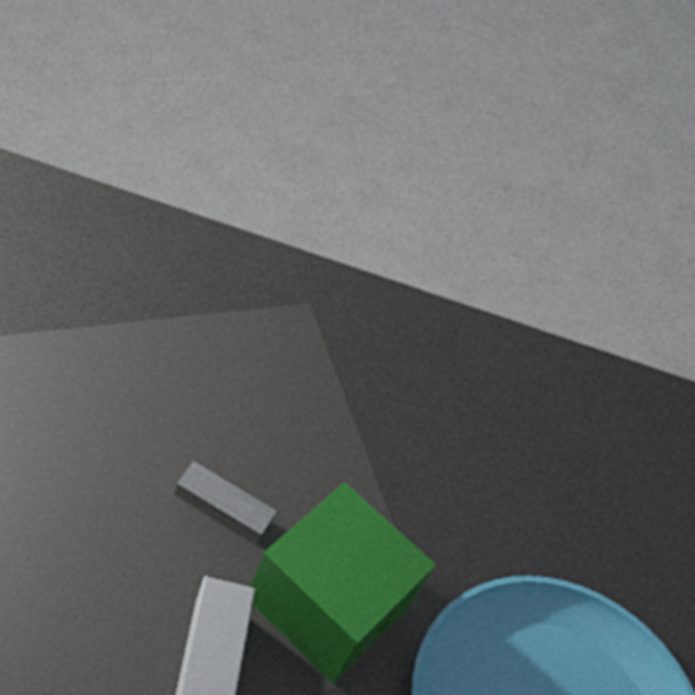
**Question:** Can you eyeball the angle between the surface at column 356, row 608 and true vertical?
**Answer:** about 90°

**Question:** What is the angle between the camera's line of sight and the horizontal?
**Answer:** about 50°

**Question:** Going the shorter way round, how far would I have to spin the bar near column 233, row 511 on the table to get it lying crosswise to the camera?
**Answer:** about 27°

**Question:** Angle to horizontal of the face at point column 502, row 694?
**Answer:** about 0°

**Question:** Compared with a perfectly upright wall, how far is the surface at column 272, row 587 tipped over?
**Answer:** about 0°

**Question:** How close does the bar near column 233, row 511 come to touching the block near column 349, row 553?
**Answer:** about 2.1 centimeters

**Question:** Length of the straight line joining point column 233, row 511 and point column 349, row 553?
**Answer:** about 9.2 centimeters

